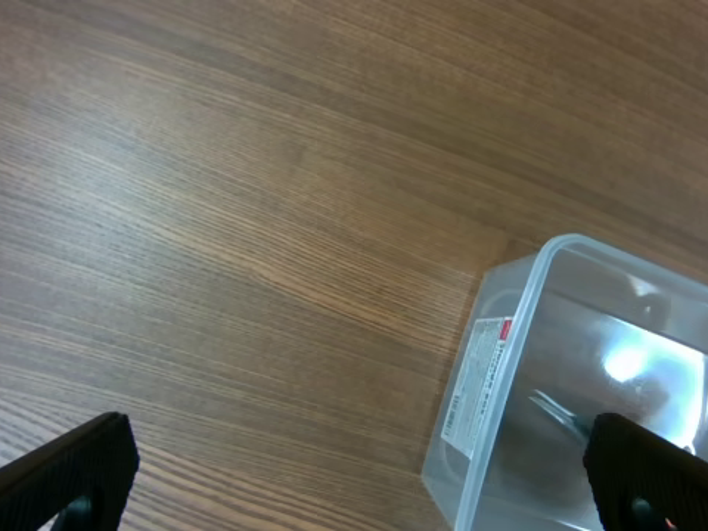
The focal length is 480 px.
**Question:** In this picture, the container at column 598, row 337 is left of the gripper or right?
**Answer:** right

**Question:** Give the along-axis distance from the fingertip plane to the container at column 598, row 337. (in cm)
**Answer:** 23 cm

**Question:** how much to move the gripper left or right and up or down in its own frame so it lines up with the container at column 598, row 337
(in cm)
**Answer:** 18 cm to the right / 14 cm down

